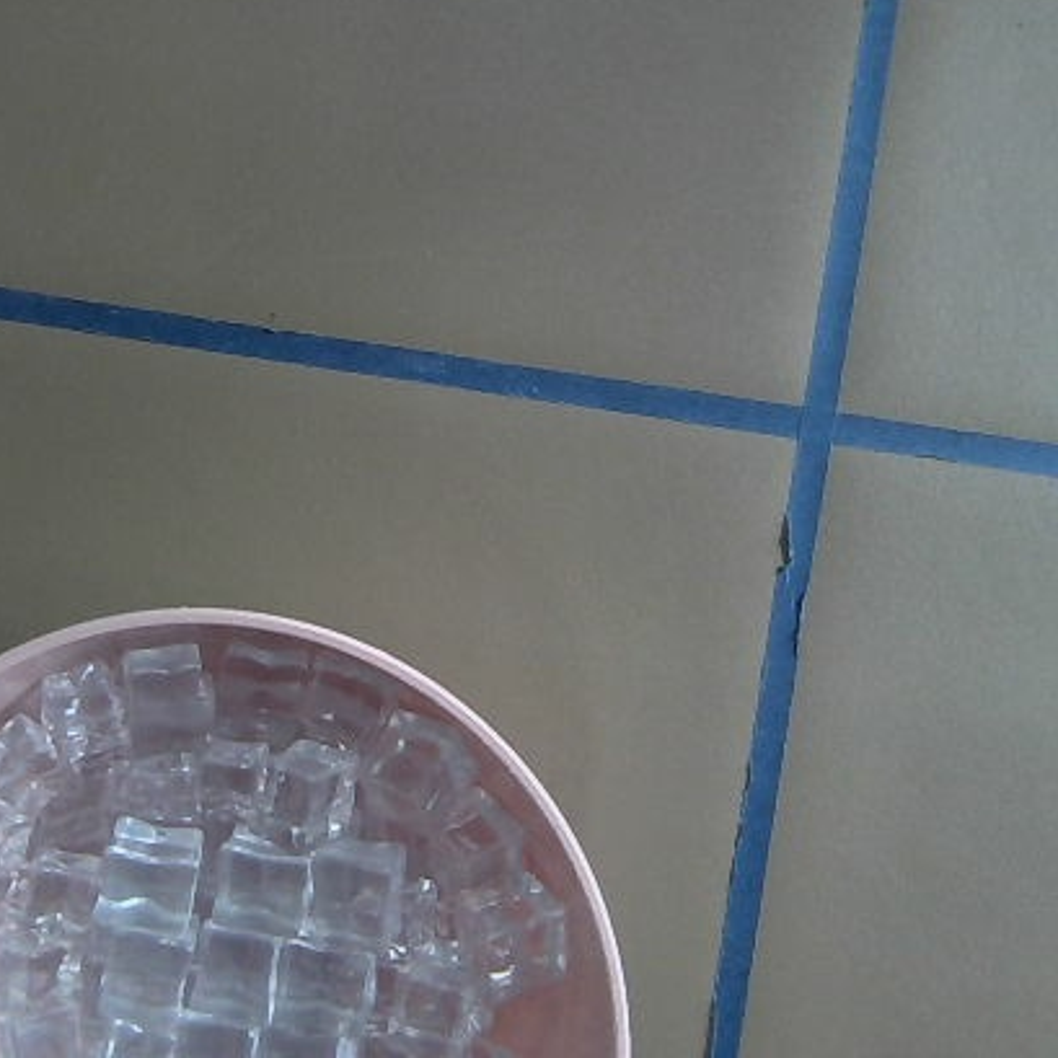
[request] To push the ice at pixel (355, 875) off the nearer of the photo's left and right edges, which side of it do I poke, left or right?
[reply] Right
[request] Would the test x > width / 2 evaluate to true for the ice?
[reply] No
